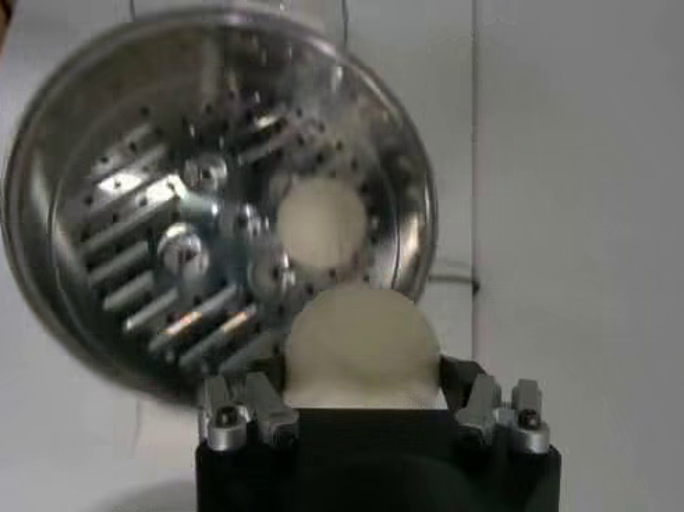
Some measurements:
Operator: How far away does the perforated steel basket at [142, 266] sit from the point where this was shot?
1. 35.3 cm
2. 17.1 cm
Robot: 1.
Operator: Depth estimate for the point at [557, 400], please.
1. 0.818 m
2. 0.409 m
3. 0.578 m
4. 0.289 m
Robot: 3.
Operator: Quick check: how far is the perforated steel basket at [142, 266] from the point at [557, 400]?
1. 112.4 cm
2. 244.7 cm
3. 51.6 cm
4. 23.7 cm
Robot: 3.
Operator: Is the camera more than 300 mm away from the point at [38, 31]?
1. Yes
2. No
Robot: 1.
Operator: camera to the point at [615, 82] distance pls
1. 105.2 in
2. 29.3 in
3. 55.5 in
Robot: 2.
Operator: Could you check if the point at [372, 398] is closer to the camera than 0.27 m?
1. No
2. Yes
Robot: 2.
